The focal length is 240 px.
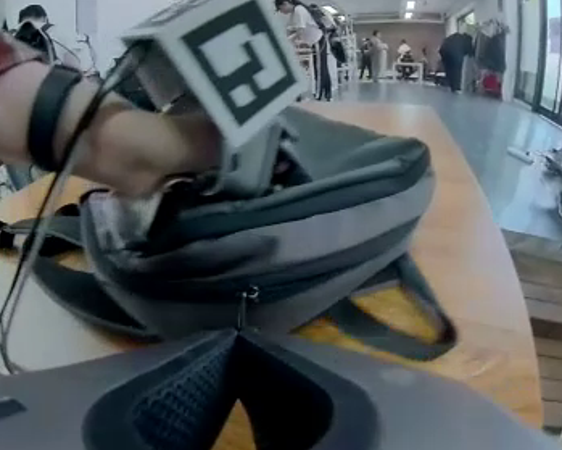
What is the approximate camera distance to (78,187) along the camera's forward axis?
19.80 inches

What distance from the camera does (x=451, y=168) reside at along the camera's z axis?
381 millimetres

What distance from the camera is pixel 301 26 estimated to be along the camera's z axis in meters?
2.455

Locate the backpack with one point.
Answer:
(266, 213)

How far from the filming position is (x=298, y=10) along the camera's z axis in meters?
2.388

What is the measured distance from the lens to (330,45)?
8.703ft
